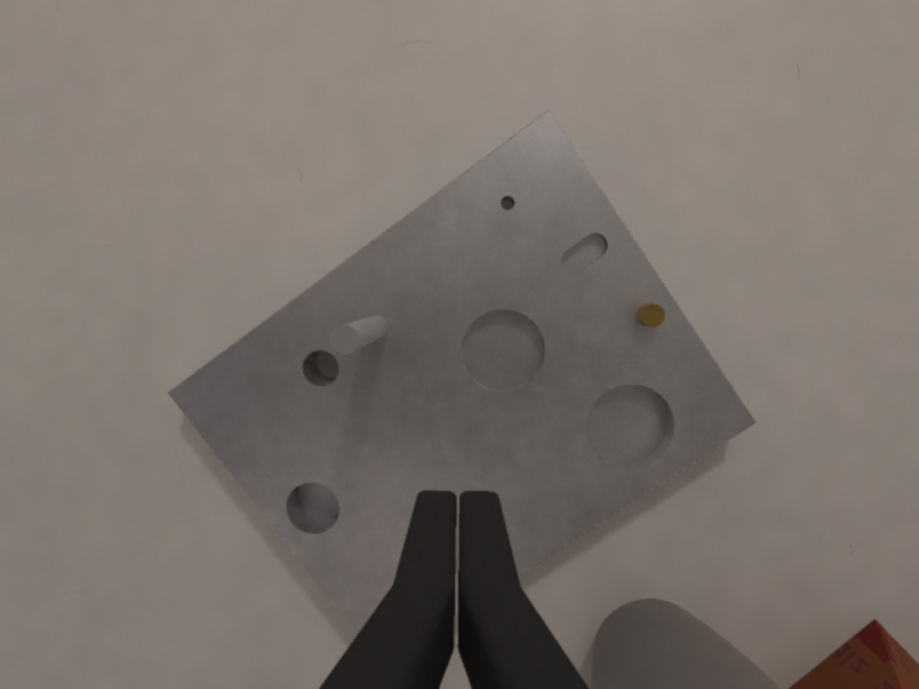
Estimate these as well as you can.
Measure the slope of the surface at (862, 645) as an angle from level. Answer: 90 degrees
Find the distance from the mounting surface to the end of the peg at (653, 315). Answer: 0.6 cm
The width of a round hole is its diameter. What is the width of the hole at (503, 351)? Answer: 3.4 cm
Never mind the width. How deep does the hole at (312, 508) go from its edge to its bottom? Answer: 1.5 cm
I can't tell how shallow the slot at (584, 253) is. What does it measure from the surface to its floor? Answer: 0.4 cm
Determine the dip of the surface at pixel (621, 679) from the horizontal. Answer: 80 degrees
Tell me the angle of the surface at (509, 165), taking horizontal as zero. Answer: 0 degrees
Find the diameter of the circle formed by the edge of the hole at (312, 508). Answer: 2.3 cm
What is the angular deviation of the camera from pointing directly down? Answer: 7 degrees
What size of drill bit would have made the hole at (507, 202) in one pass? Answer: 0.5 cm
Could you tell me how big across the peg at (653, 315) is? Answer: 0.9 cm
